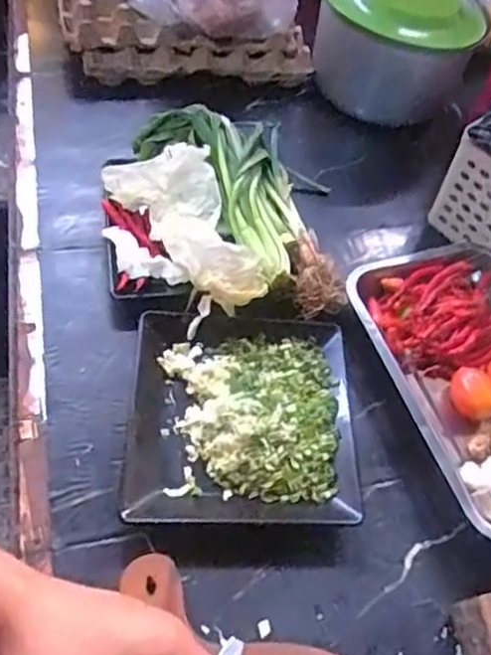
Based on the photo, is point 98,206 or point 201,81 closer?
point 98,206

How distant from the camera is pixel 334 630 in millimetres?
504

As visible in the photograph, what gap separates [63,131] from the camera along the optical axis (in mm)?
764

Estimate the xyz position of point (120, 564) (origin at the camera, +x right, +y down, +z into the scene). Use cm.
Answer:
(-9.4, 17.9, 51.3)

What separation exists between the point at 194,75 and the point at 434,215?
0.37 metres

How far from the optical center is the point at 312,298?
2.086 feet

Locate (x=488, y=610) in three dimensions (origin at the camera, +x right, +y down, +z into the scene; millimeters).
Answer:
(188, 217, 501)

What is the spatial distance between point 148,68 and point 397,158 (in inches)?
13.76

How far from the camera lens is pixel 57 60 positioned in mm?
818

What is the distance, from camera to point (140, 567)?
19.55 inches

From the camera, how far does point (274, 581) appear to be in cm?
51.7

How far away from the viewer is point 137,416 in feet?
1.89

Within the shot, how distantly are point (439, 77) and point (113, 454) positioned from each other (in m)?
0.61

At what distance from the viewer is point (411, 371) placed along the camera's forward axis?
25.31 inches

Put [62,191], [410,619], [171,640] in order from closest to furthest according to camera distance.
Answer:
1. [171,640]
2. [410,619]
3. [62,191]

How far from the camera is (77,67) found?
80.2 cm

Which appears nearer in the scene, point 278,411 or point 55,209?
point 278,411

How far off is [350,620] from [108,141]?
1.846 feet

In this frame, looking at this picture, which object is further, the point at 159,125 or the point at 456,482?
the point at 159,125

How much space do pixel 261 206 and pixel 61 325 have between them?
0.765 feet

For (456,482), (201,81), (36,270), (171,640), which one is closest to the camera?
(171,640)

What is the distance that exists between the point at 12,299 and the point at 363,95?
0.51m

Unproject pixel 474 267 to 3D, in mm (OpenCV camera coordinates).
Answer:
(259, -68, 704)
